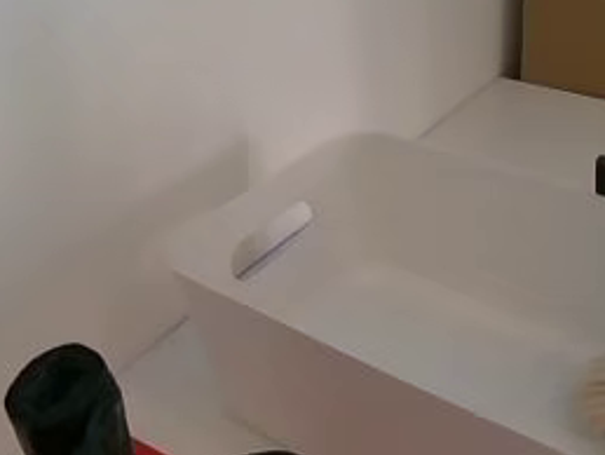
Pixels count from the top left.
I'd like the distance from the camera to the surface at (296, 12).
It's roughly 0.677 metres from the lens.
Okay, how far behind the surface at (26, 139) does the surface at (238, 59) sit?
About 0.120 metres.
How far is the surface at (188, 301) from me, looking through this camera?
0.536 metres.
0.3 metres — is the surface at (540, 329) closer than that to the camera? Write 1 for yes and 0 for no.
0
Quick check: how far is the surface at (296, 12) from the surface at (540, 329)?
Estimated: 0.285 metres.
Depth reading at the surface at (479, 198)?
Around 0.607 metres.
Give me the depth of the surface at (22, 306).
Looks like 0.555 metres.
